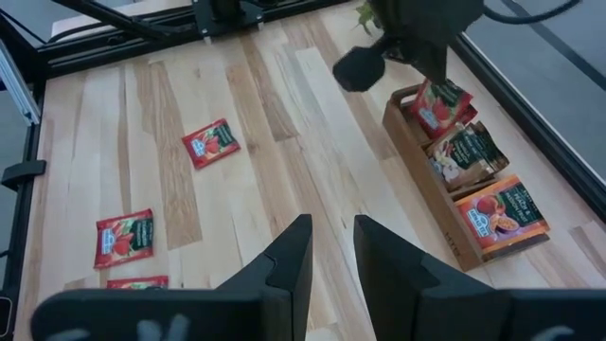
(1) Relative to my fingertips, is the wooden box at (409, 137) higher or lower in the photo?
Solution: In the photo, the wooden box at (409, 137) appears higher than the fingertips.
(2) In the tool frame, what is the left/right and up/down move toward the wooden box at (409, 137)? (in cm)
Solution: To line the gripper up with the wooden box at (409, 137) in its own frame, it should move 12.9 cm right and 4.5 cm down.
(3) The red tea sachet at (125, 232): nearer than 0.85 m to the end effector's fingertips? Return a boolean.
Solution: true
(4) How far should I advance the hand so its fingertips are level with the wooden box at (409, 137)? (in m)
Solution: Approximately 0.304 m.
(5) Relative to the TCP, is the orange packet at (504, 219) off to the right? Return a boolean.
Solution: true
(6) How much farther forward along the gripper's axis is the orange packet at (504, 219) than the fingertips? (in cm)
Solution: About 20.0 cm, forward only.
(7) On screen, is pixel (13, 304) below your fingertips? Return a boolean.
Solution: True.
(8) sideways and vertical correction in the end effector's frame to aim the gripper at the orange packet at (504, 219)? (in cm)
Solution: It's 20.8 cm right and 11.0 cm down in the gripper's frame.
